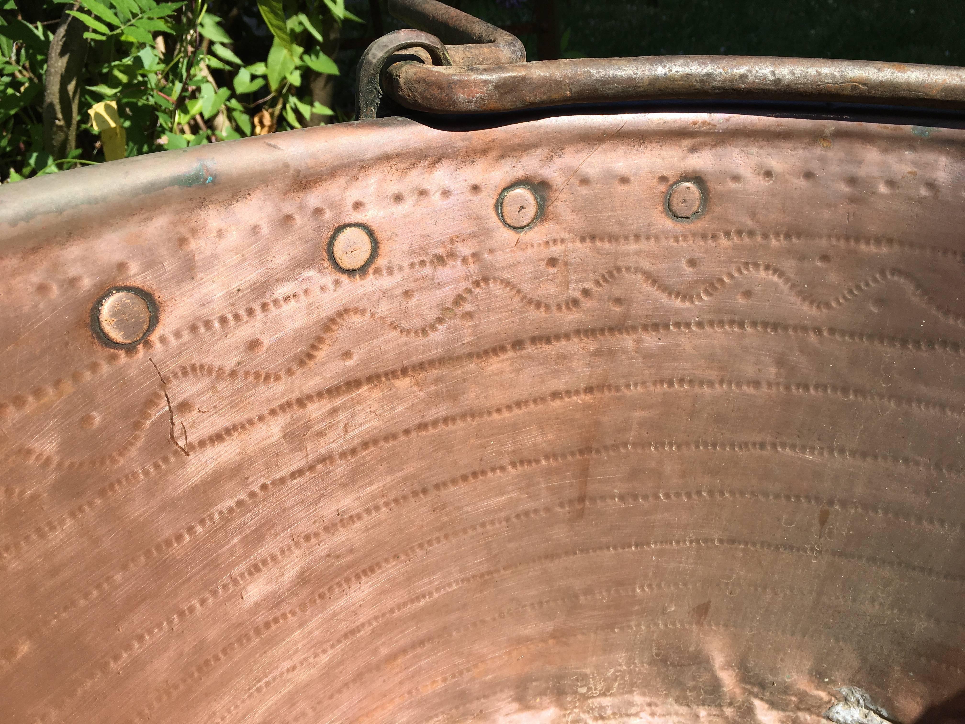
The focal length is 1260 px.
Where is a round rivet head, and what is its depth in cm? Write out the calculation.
Position in the image: (124, 317)
Edges: (94, 329), (155, 302)
Size in pixels = sqrt((155 - 94)^2 + (329 - 302)^2) = 67 px
Real size ≈ 2.2 cm
Distance from the camera = focal length * real size / size in pixels = 1260 * 2.2 / 67 = 41.4 cm
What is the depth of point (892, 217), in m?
0.471
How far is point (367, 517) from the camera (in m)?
0.472
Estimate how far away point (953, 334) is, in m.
0.486
